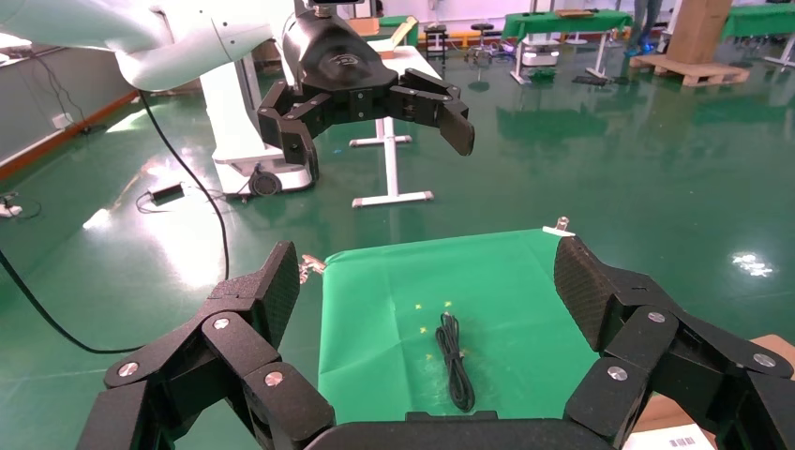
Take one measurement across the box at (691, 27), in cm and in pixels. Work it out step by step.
Real span: about 33.1 cm
Edges: (676, 22), (719, 36)
Span in the image = sqrt((719 - 676)^2 + (36 - 22)^2) = 45 px
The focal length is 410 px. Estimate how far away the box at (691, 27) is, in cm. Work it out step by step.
Depth = focal length * real span / span in the image = 410 * 33.1 / 45 = 301.6 cm
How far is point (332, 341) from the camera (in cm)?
72.5
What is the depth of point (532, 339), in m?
0.723
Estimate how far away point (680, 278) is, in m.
1.318
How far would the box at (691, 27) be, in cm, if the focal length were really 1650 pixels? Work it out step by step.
Depth = focal length * real span / span in the image = 1650 * 33.1 / 45 = 1213.7 cm
